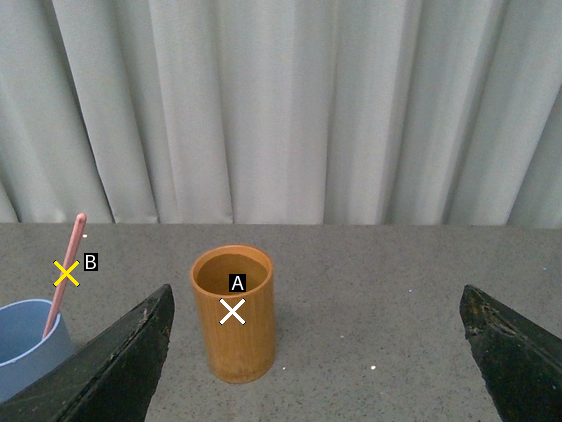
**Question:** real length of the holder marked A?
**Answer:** ~14.8 cm.

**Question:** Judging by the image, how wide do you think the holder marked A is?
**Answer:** ~7.7 cm.

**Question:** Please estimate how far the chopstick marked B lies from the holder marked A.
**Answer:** ~14.3 cm.

